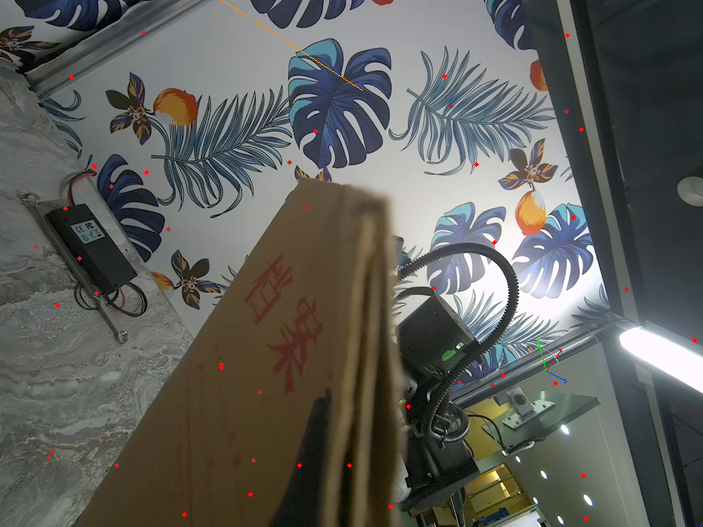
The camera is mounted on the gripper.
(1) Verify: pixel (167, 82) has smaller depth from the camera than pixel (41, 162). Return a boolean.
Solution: false
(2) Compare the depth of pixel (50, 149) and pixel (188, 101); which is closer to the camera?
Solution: Pixel (50, 149) is nearer.
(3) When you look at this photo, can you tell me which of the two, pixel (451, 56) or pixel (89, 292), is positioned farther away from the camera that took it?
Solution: Pixel (451, 56).
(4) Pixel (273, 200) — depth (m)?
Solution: Maybe 0.648 m.
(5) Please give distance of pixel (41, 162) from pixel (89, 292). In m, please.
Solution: It comes to 0.220 m.
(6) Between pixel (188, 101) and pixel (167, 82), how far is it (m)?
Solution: Roughly 0.051 m.
